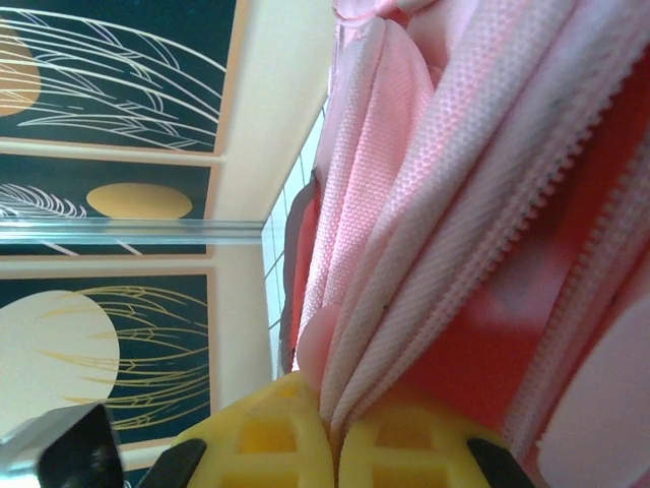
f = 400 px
I'm trying to tell which is farther from the camera, point 100,248 or point 167,173. Format: JSON
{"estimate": "point 100,248"}
Let me check the distance from point 19,215 to point 185,381. Report lengths in metres. A rough figure will do. Format: JSON
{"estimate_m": 0.43}
Point 408,470 — depth in metres? A rough figure will do. Format: JSON
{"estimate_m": 0.06}
What distance separates point 185,381 from the camera in metres? A rough figure will do. Format: JSON
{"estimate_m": 0.76}
Depth reading at point 270,51 in metres? A rough figure will do. Format: JSON
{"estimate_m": 0.44}
Determine whether point 247,248 is positioned at a distance of less than 2 metres from the camera. Format: JSON
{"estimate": true}
Find the depth of point 19,215. Report lengths in metres. A rough figure will do. Format: JSON
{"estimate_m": 0.72}
How far do you reckon point 100,248 is from point 247,248 in metres? A rough figure will do. Format: JSON
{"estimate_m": 0.29}
